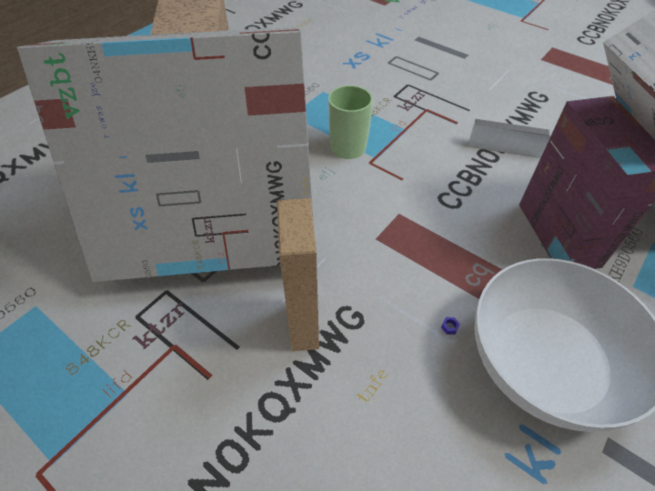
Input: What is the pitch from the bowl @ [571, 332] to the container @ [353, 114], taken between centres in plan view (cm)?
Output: 23
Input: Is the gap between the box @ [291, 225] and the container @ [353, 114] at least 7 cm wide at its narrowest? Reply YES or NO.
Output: YES
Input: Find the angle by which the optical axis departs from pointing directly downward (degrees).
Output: 38
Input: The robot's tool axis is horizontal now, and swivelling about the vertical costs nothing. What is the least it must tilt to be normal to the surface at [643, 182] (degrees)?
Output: 0
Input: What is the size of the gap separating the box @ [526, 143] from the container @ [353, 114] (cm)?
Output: 9
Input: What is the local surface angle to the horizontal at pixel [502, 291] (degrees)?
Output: 61
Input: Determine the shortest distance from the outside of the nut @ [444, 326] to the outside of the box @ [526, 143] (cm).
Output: 17
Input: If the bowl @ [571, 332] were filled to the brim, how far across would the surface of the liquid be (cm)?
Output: 10
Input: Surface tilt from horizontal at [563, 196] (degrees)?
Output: 90
